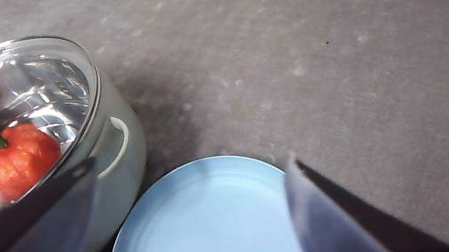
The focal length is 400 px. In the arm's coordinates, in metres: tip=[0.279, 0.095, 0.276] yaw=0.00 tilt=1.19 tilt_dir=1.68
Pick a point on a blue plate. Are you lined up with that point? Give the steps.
Blue plate: at (213, 217)
Spot straight below the gripper: below the picture
Offset right in the picture ≈ -0.040 m
Offset up in the picture ≈ 0.122 m
Picture right, in the arm's axes = (cos(yaw), sin(yaw)) = (cos(0.00), sin(0.00)) = (1.000, 0.000)
Picture up, in the arm's axes = (-sin(yaw), cos(yaw)) = (0.000, 1.000)
Move = offset right × picture right + offset up × picture up = -0.040 × (1.000, 0.000) + 0.122 × (0.000, 1.000) = (-0.040, 0.122) m
Target = tip + move = (0.279, 0.095) + (-0.040, 0.122) = (0.239, 0.217) m
Length of the move = √((-0.040)² + 0.122²) = 0.128 m
Lined up (within 0.02 m)? 0.128 ≥ 0.02, so no
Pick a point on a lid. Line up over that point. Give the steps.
Lid: at (46, 79)
Spot straight below the gripper: below the picture
Offset right in the picture ≈ -0.215 m
Offset up in the picture ≈ 0.270 m
Picture right, in the arm's axes = (cos(yaw), sin(yaw)) = (cos(0.00), sin(0.00)) = (1.000, 0.000)
Picture up, in the arm's axes = (-sin(yaw), cos(yaw)) = (0.000, 1.000)
Move = offset right × picture right + offset up × picture up = -0.215 × (1.000, 0.000) + 0.270 × (0.000, 1.000) = (-0.215, 0.270) m
Target = tip + move = (0.279, 0.095) + (-0.215, 0.270) = (0.064, 0.365) m
Length of the move = √((-0.215)² + 0.270²) = 0.345 m
Lined up already (within 0.02 m)? 0.345 ≥ 0.02, so no
